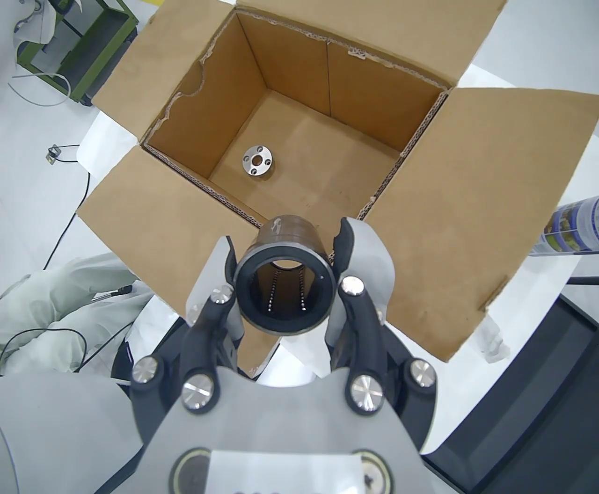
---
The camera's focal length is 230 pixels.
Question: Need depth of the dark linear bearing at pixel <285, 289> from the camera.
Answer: 12.6 cm.

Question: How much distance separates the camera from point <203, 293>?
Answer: 9.2 cm.

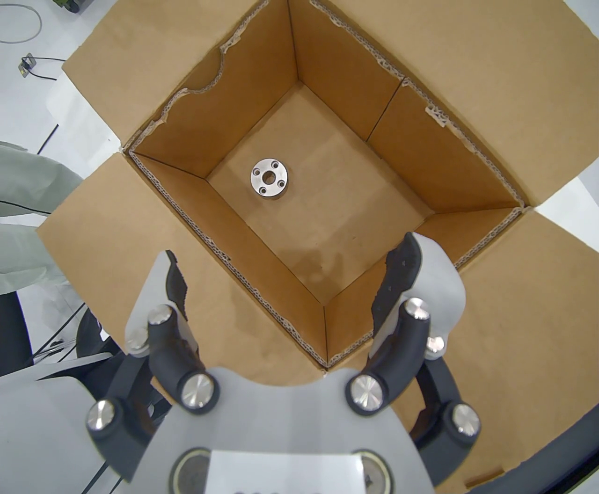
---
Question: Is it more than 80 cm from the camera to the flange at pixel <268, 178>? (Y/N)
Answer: N.

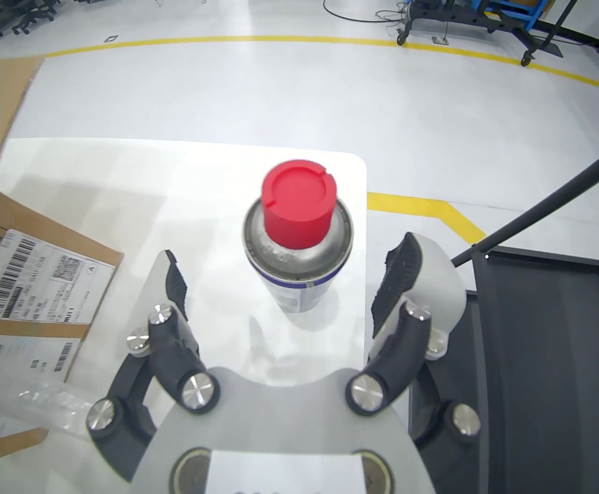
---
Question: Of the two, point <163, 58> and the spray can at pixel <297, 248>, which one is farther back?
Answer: Point <163, 58>.

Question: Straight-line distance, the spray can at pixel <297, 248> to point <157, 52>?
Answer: 259.8 cm.

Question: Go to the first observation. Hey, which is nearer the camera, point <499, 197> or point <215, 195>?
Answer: Point <499, 197>.

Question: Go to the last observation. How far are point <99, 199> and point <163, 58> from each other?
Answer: 216.1 cm.

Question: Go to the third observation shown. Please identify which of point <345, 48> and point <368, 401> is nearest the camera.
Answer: Point <368, 401>.

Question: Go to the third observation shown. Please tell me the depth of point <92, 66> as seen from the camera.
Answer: 181.6 cm.

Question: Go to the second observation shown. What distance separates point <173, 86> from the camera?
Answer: 20.8 cm.

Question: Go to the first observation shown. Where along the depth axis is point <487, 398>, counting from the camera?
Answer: 74.5 cm.

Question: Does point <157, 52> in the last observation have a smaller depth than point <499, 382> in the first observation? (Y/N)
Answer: N.

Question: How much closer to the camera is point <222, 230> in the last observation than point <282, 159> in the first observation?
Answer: 11.3 cm.

